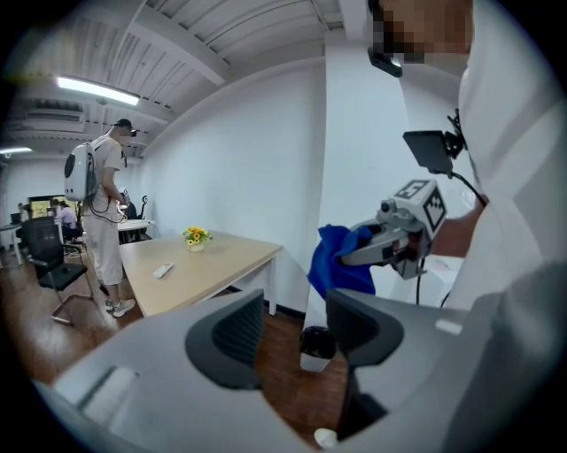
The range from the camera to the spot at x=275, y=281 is 1177 mm.
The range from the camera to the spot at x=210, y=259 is 732 mm.
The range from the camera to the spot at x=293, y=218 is 1089 mm.
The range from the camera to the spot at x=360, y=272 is 183 mm.
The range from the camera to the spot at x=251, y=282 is 1333 mm.
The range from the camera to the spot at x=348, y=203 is 687 mm.
